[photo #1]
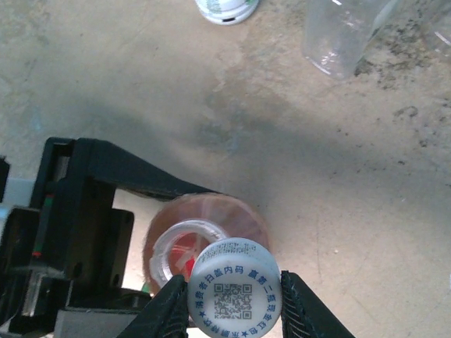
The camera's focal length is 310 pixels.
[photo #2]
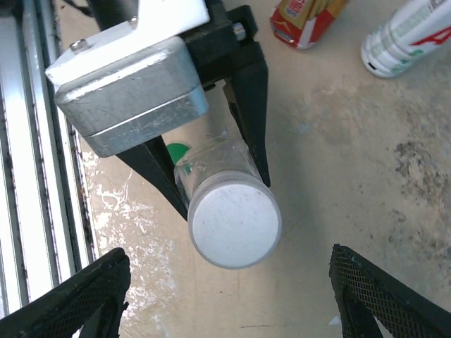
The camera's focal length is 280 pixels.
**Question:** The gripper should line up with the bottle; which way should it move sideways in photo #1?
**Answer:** right

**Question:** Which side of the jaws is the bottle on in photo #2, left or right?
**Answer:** right

